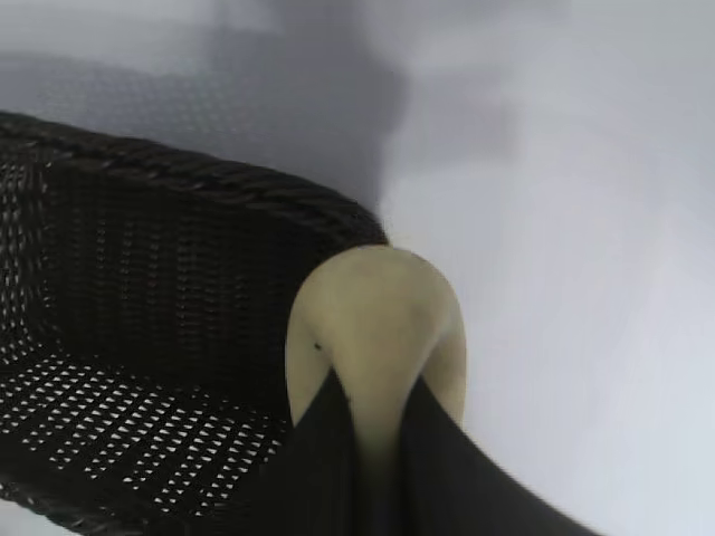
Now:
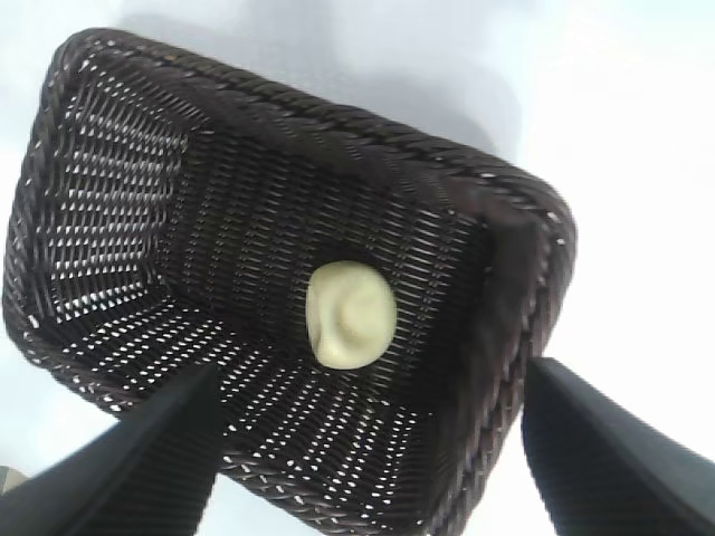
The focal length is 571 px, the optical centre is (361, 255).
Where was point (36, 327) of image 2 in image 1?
out of view
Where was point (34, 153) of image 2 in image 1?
out of view
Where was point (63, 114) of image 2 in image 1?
out of view
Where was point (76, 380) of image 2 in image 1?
out of view
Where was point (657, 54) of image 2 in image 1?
out of view
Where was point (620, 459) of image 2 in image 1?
on the gripper
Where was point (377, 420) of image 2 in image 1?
hidden
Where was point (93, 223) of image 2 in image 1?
out of view
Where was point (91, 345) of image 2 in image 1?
out of view
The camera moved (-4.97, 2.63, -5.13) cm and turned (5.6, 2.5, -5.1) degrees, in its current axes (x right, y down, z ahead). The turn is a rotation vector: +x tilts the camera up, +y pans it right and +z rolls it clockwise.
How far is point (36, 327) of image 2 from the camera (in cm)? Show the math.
Same point in image 1: out of view, so can't triangulate
Depth ≈ 32.2 cm
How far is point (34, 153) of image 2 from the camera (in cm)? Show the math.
Same point in image 1: out of view, so can't triangulate
Depth ≈ 30.3 cm
